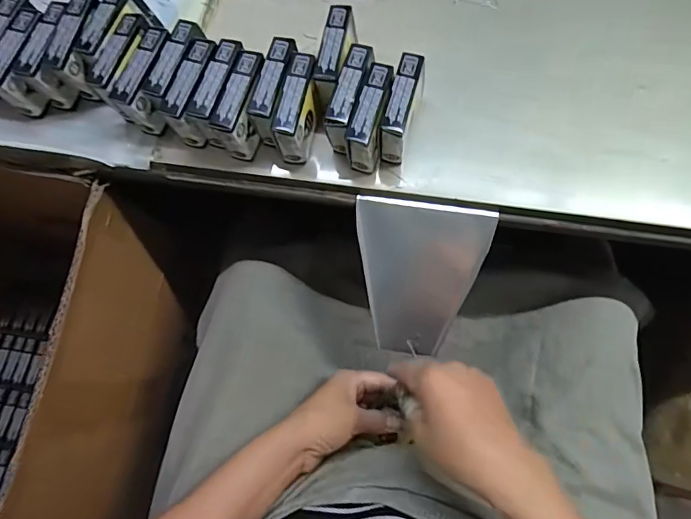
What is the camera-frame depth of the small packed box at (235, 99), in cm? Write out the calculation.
Edge pixels: (242, 50), (239, 159)
Real size across the line of sight: about 9.0 cm
Size in pixels = sqrt((242 - 239)^2 + (159 - 50)^2) = 109 px
Focal length: about 460 px
Distance from the camera = focal length * real size / size in pixels = 460 * 9.0 / 109 = 38.0 cm
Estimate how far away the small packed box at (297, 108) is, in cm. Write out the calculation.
Edge pixels: (309, 54), (286, 162)
Real size across the line of sight: about 9.1 cm
Size in pixels = sqrt((309 - 286)^2 + (162 - 54)^2) = 110 px
Distance from the camera = focal length * real size / size in pixels = 460 * 9.1 / 110 = 38.1 cm
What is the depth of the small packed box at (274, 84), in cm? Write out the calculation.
Edge pixels: (288, 38), (264, 143)
Real size across the line of sight: about 9.0 cm
Size in pixels = sqrt((288 - 264)^2 + (143 - 38)^2) = 108 px
Distance from the camera = focal length * real size / size in pixels = 460 * 9.0 / 108 = 38.3 cm
